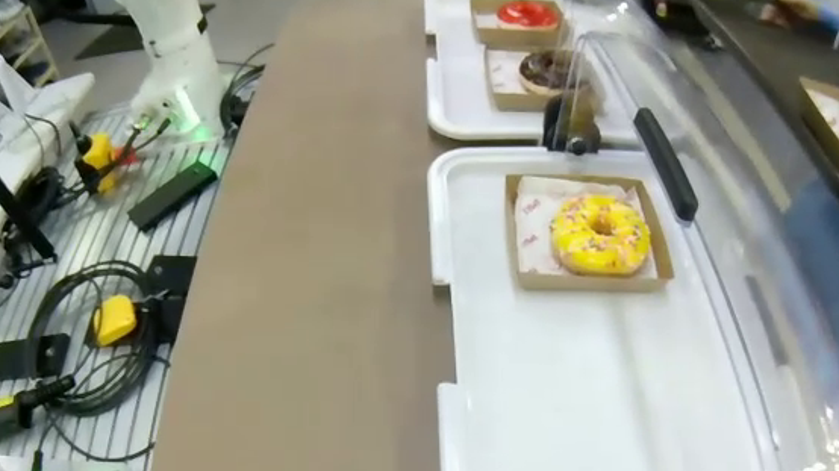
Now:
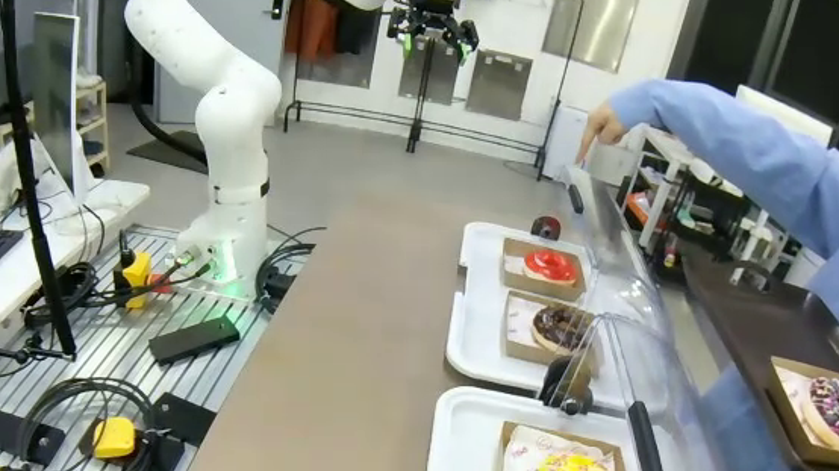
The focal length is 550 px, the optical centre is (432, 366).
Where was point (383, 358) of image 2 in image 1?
[362, 144]
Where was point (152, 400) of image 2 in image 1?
[144, 268]
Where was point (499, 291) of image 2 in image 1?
[474, 49]
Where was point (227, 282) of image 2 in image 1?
[192, 128]
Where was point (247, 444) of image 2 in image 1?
[235, 273]
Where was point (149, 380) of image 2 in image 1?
[137, 250]
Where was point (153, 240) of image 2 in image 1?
[111, 119]
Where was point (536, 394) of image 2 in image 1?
[538, 142]
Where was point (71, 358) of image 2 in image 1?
[54, 261]
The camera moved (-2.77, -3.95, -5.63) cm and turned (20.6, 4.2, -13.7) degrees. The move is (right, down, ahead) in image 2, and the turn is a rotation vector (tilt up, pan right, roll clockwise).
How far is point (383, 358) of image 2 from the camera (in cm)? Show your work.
Same point in image 1: (362, 144)
Lens distortion: too large to triangulate
Depth by eye ≈ 70.9 cm
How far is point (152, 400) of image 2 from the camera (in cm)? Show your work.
Same point in image 1: (144, 268)
Lens distortion: too large to triangulate
Depth by eye ≈ 76.2 cm
